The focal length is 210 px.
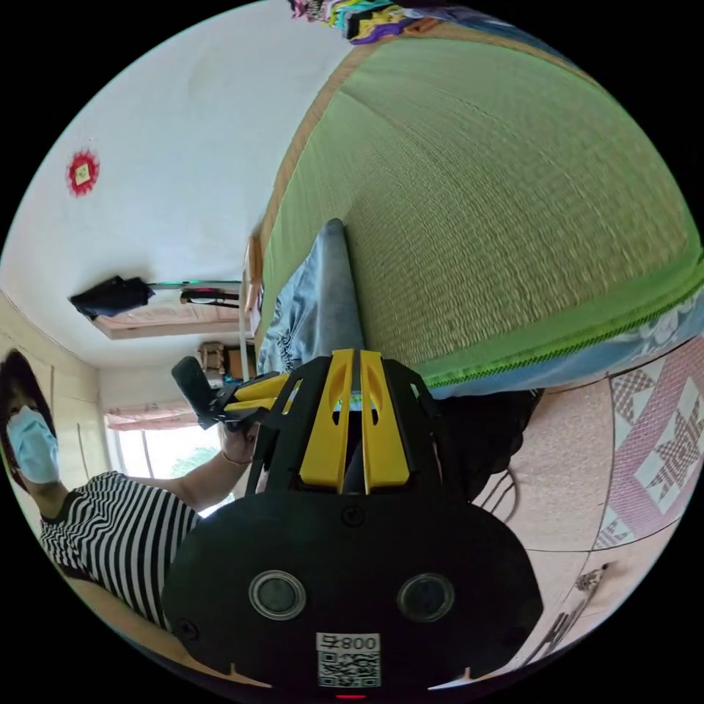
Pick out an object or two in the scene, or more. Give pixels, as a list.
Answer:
- small red ornament (83, 173)
- jeans (323, 309)
- white wall (183, 146)
- bright window (175, 457)
- patterned floor (646, 440)

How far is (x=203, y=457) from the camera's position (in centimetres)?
346.8

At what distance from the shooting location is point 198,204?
0.928 meters

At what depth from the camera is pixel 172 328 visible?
248.4 centimetres

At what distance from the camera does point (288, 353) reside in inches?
23.75

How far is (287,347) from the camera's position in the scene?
610 millimetres

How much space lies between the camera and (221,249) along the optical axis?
56.50 inches

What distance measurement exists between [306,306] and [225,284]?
197.6cm

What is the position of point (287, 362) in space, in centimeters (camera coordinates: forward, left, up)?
(61.6, 20.8, -1.3)

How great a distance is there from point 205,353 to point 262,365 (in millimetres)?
2878

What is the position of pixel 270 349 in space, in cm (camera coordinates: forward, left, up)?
(87.7, 37.7, 4.0)

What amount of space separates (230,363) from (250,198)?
3032 mm

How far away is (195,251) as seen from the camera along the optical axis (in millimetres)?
1325

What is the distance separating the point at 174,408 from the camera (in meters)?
3.248
